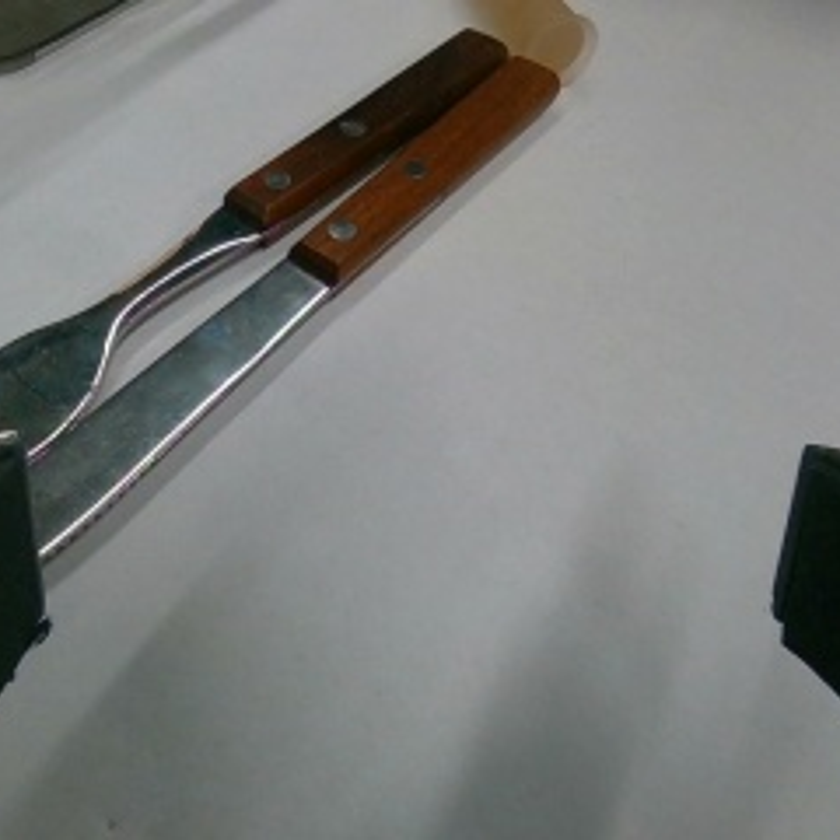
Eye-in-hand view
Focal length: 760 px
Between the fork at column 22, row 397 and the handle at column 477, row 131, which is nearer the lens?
The fork.
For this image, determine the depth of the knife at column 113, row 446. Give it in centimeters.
13.0 centimeters.
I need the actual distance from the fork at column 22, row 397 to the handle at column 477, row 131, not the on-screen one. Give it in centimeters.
12.0 centimeters.
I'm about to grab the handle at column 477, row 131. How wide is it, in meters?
0.013 meters.
